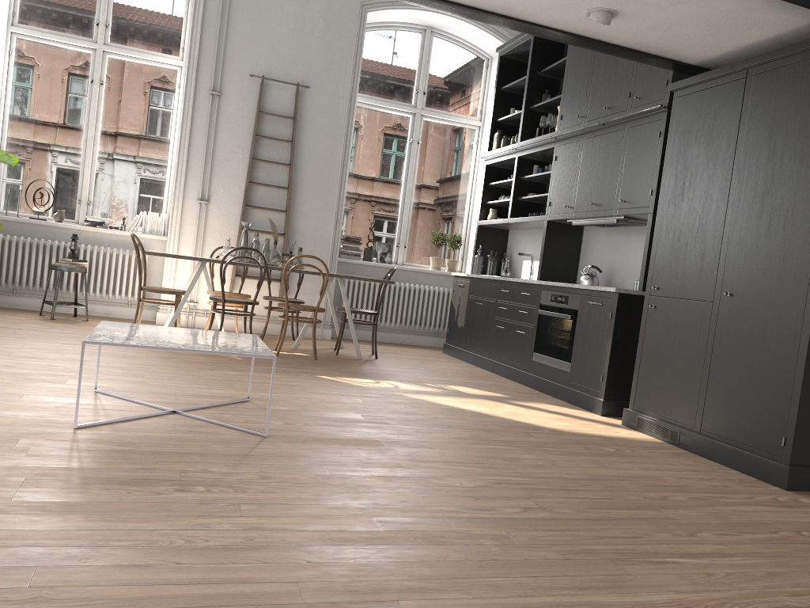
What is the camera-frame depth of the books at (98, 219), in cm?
756.6
